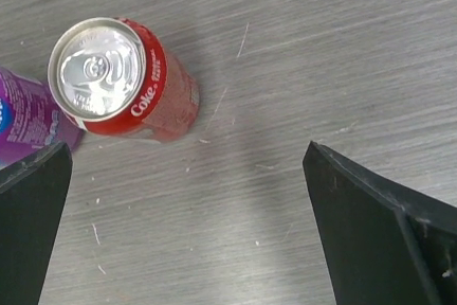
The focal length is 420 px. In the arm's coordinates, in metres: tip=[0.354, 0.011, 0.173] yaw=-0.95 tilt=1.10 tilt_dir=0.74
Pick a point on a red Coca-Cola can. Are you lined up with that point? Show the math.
Red Coca-Cola can: pixel (114, 77)
Going straight down, the gripper lands at: (239, 172)
Error right in the picture ~ -0.047 m
Error up in the picture ~ 0.044 m
Picture right, in the arm's axes = (cos(yaw), sin(yaw)) = (cos(-0.95), sin(-0.95)) = (0.582, -0.813)
Picture up, in the arm's axes = (-sin(yaw), cos(yaw)) = (0.813, 0.582)
Move = error right * picture right + error up * picture up = -0.047 * (0.582, -0.813) + 0.044 * (0.813, 0.582) = (0.008, 0.064) m
New position = tip + move = (0.354, 0.011) + (0.008, 0.064) = (0.362, 0.075) m
Distance to move = sqrt(0.008**2 + 0.064**2) = 0.064 m
Lined up (within 0.02 m)? 0.064 >= 0.02, so no
